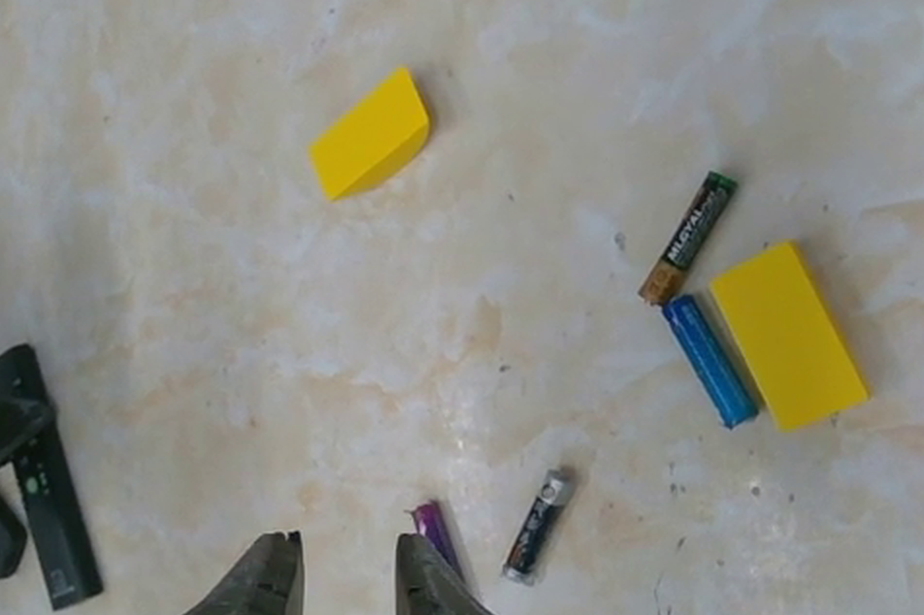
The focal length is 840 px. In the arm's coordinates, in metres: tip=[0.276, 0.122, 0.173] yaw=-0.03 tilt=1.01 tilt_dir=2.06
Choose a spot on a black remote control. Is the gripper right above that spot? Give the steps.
Black remote control: pixel (12, 371)
Going straight down, the gripper lands at: (654, 477)
Offset right in the picture: about -0.368 m
Offset up in the picture: about 0.039 m
Picture right, in the arm's axes = (cos(yaw), sin(yaw)) = (cos(-0.03), sin(-0.03)) = (1.000, -0.030)
Picture up, in the arm's axes = (-sin(yaw), cos(yaw)) = (0.030, 1.000)
Move = offset right * picture right + offset up * picture up = -0.368 * (1.000, -0.030) + 0.039 * (0.030, 1.000) = (-0.367, 0.050) m
Goal = tip + move = (0.276, 0.122) + (-0.367, 0.050) = (-0.091, 0.172) m
Distance to move = sqrt((-0.367)^2 + 0.050^2) = 0.370 m
Lined up (within 0.02 m)? 0.370 >= 0.02, so no
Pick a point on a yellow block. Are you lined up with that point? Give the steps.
Yellow block: pixel (785, 332)
Going straight down, the gripper lands at: (654, 477)
Offset right in the picture: about 0.041 m
Offset up in the picture: about 0.044 m
Picture right, in the arm's axes = (cos(yaw), sin(yaw)) = (cos(-0.03), sin(-0.03)) = (1.000, -0.030)
Picture up, in the arm's axes = (-sin(yaw), cos(yaw)) = (0.030, 1.000)
Move = offset right * picture right + offset up * picture up = 0.041 * (1.000, -0.030) + 0.044 * (0.030, 1.000) = (0.042, 0.043) m
Goal = tip + move = (0.276, 0.122) + (0.042, 0.043) = (0.318, 0.165) m
Distance to move = sqrt(0.042^2 + 0.043^2) = 0.060 m
Lined up (within 0.02 m)? 0.060 >= 0.02, so no
